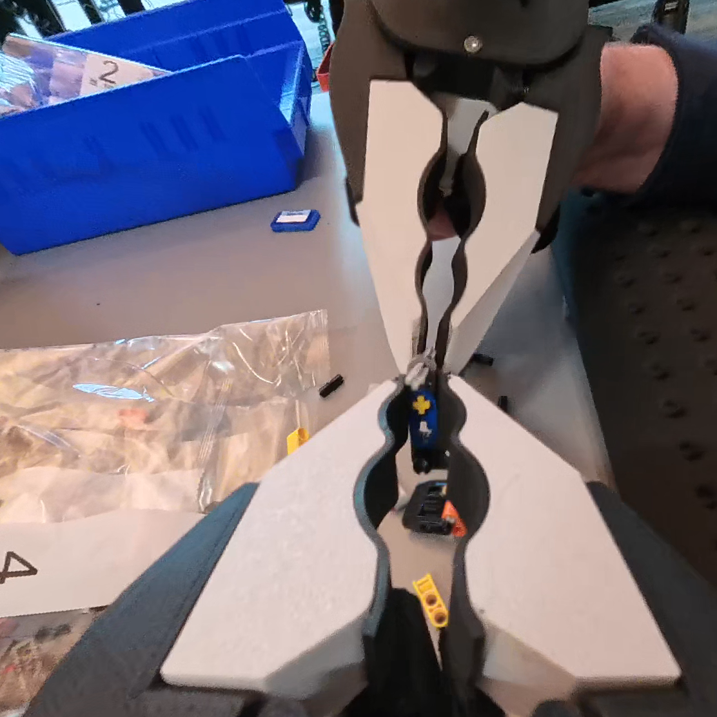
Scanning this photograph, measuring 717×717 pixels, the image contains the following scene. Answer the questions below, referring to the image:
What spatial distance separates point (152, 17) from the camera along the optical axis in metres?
0.576

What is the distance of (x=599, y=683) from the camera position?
0.054 meters

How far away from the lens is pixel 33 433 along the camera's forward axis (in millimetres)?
290

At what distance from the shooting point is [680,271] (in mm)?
260

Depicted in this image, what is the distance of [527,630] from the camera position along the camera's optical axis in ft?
0.201

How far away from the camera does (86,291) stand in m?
0.455

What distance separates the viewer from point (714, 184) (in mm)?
281

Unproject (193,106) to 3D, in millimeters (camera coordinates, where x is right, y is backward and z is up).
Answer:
(-112, -429, 176)

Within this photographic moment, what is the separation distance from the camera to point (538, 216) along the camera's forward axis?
17.3cm

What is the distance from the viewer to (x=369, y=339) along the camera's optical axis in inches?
12.70
